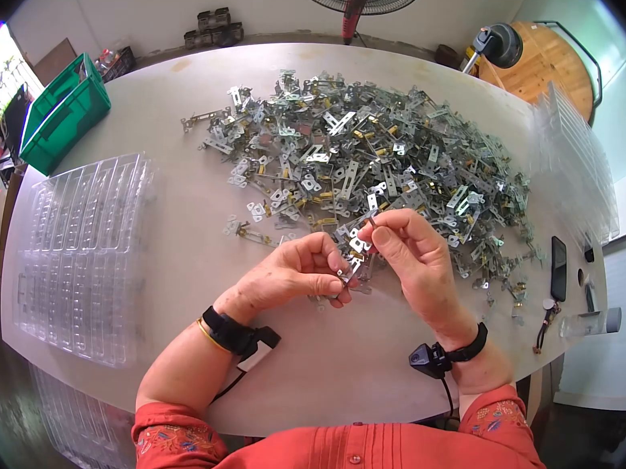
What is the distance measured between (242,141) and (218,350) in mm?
353

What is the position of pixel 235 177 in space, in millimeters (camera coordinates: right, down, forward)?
(-126, -93, 383)

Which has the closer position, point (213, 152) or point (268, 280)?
point (268, 280)

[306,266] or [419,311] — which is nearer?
[419,311]

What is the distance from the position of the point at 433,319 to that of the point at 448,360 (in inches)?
3.62

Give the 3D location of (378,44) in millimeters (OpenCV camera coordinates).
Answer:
(627, -1852, 1822)

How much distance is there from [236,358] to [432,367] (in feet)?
0.854

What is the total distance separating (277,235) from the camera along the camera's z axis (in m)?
0.382

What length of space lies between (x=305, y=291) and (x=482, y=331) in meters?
0.238

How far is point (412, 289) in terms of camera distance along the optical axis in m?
0.221

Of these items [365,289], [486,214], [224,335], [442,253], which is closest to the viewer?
[442,253]

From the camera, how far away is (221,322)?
278mm

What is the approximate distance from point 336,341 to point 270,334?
3.75 inches

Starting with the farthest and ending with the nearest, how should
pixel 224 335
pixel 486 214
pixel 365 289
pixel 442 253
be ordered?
pixel 486 214 → pixel 365 289 → pixel 224 335 → pixel 442 253

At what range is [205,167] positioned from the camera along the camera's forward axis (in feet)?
1.356

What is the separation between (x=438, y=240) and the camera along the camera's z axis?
0.227 m

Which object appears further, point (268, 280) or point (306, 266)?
point (306, 266)

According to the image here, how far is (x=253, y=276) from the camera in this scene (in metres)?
0.287

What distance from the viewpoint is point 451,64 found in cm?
203.4

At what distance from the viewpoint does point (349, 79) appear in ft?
1.714

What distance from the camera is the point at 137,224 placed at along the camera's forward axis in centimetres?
31.8

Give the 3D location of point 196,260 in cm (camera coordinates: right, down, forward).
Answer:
(-18.6, 4.0, 36.6)

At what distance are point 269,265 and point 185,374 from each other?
0.182 metres
